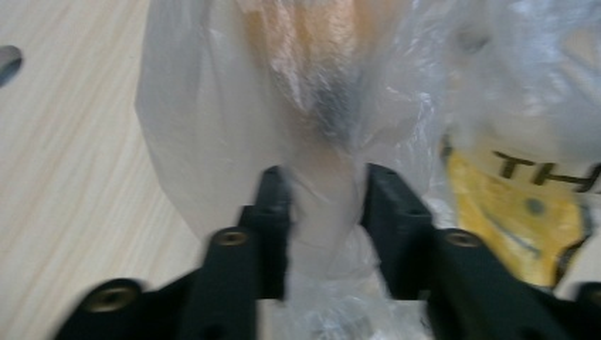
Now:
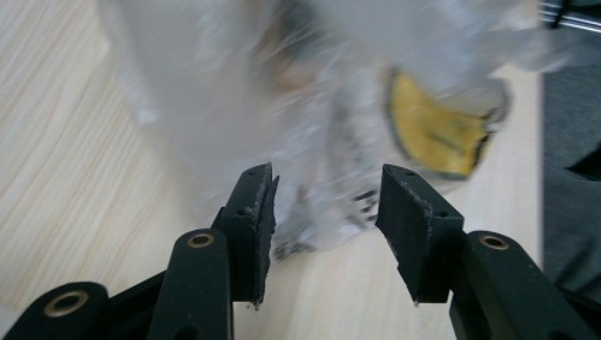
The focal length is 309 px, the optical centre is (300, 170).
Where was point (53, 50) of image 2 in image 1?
[87, 113]
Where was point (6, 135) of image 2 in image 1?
[44, 207]
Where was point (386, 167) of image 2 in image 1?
on the gripper
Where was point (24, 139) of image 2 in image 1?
[61, 212]
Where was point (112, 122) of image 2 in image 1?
[143, 197]
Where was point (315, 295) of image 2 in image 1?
out of view
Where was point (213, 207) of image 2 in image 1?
hidden
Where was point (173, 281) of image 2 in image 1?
on the gripper
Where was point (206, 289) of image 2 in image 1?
on the gripper
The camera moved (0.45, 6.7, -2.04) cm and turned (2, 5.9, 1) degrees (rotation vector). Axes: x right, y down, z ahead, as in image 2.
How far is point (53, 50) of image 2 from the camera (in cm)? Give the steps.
Same point in image 1: (87, 113)
Lens distortion: small
With the camera's turn undone = (87, 113) rotated by (-2, -5.9, -1) degrees = (37, 124)
Parallax in y = 124 - 50 = 74 px
Pixels from centre = 124 - 170 = -46 px
Depth = (focal length * move down - pixels from centre * move ahead) / parallax = (309 * 6.7 - (-46) * (-2.04)) / 74 = (2070.3 - 93.84) / 74 = 1976.46 / 74 = 26.7 cm
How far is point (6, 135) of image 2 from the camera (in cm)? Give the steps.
Same point in image 1: (44, 207)
Lens distortion: small
With the camera's turn undone = (44, 207) rotated by (-2, -5.9, -1) degrees = (-16, 227)
Parallax in y = 227 - 135 = 92 px
Pixels from centre = 227 - 170 = 57 px
Depth = (focal length * move down - pixels from centre * move ahead) / parallax = (309 * 6.7 - 57 * (-2.04)) / 92 = (2070.3 - (-116.28)) / 92 = 2186.58 / 92 = 23.8 cm
